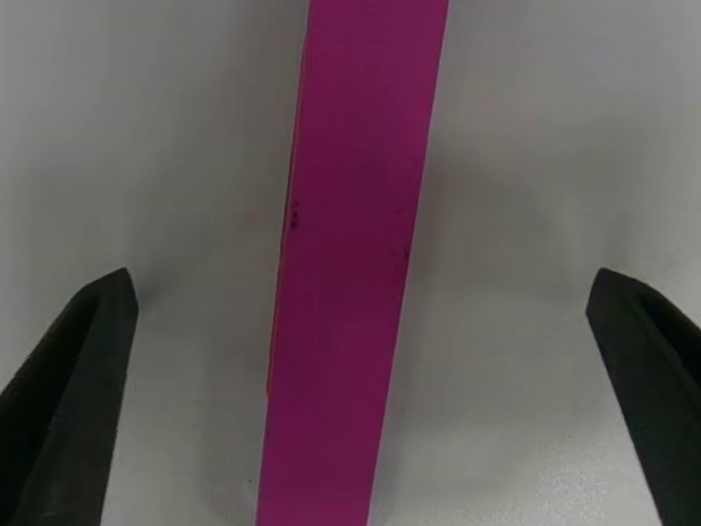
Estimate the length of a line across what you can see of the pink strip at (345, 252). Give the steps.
True span ≈ 2.0 cm
Edge pixels: (283, 244), (407, 260)
Apparent span = √((407 - 283)² + (260 - 244)²) = 125 px
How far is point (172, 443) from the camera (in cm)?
13.9
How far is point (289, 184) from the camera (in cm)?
12.3
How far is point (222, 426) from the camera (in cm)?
13.8
